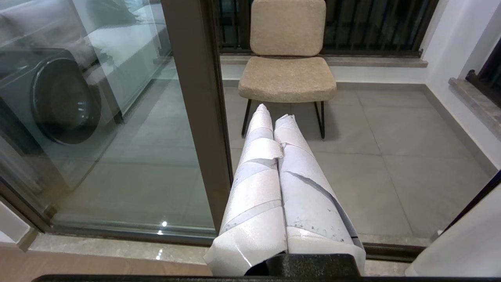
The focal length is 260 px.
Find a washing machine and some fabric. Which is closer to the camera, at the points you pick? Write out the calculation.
Washing machine: at (61, 110), depth ≈ 78.0 cm
Fabric: at (280, 80), depth ≈ 175.7 cm
Comparison: 78.0 < 175.7
Closer to the camera: washing machine
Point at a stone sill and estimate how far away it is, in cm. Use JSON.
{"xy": [336, 61], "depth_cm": 223.6}
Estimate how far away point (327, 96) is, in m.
1.635
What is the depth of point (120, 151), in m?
0.881
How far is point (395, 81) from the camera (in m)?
2.310
